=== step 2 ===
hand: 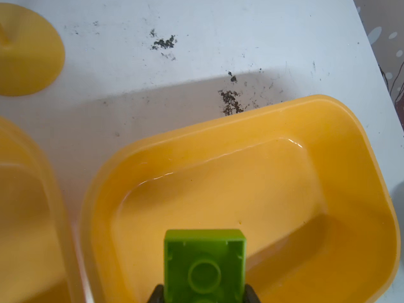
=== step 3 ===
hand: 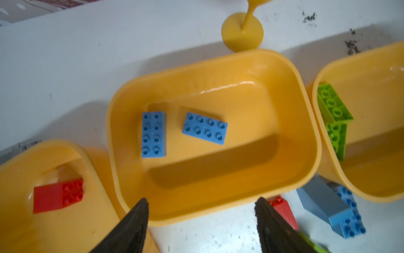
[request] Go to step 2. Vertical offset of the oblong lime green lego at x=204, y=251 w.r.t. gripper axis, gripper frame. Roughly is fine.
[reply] up by 0.03 meters
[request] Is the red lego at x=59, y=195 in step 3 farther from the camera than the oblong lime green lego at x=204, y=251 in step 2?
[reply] yes
